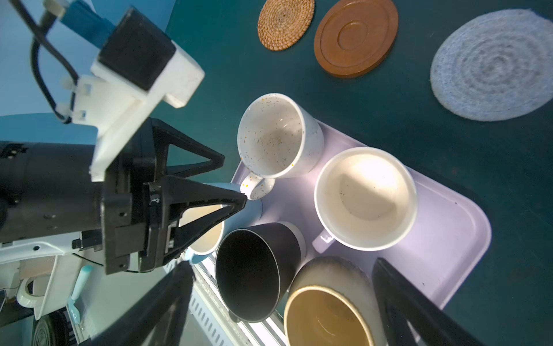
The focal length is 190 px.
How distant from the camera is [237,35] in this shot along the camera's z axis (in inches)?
15.04

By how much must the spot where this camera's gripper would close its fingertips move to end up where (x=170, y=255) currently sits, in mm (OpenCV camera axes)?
(-85, 21, 60)

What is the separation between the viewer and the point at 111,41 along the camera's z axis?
92 mm

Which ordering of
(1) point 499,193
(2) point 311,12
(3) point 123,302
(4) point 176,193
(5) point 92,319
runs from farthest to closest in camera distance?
1. (5) point 92,319
2. (3) point 123,302
3. (2) point 311,12
4. (1) point 499,193
5. (4) point 176,193

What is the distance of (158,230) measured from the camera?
0.441 ft

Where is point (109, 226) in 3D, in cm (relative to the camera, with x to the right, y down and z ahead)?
(-10.4, 3.9, 12.0)

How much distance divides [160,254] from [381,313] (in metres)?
0.144

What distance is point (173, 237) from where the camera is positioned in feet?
0.490

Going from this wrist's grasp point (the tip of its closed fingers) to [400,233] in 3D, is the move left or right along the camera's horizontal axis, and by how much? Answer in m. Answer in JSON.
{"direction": "right", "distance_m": 0.106}

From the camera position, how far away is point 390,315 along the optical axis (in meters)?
0.081

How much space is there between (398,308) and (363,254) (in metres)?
0.195

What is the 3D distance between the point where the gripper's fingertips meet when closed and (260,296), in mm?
172

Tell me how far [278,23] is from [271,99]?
18.8 centimetres

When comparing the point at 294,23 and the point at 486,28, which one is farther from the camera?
the point at 294,23

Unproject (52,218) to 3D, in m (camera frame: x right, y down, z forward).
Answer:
(-0.138, 0.034, 0.119)

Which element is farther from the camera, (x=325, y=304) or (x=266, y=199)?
(x=266, y=199)

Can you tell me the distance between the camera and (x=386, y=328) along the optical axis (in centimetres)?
8.4

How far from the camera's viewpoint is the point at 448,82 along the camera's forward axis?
22.1 centimetres

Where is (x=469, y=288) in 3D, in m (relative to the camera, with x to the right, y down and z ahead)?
(0.201, 0.126, 0.203)

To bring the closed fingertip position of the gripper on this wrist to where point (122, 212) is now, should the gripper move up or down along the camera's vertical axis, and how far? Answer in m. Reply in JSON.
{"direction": "up", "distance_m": 0.020}

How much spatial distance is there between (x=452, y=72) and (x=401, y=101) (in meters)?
0.054

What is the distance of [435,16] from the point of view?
9.21 inches

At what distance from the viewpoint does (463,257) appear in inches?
8.00

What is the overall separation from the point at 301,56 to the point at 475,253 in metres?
0.318

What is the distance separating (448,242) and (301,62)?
29.4 centimetres

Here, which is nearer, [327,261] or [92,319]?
[327,261]

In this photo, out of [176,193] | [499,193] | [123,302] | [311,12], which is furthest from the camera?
[123,302]
